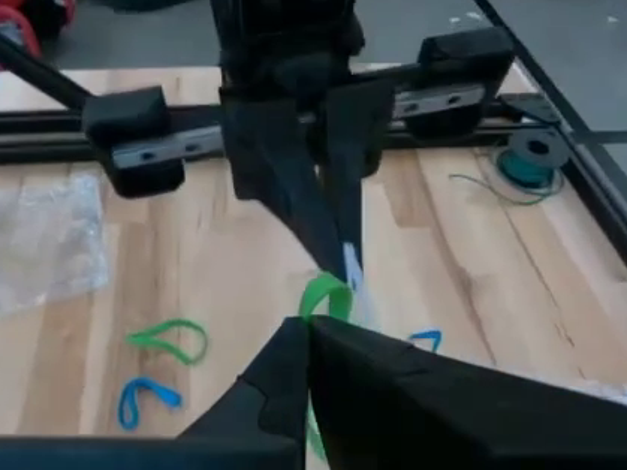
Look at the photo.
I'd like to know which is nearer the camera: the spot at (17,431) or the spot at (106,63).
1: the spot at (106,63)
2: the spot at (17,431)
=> 2
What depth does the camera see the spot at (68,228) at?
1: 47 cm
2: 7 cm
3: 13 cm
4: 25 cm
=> 1
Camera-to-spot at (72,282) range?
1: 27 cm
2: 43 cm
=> 2
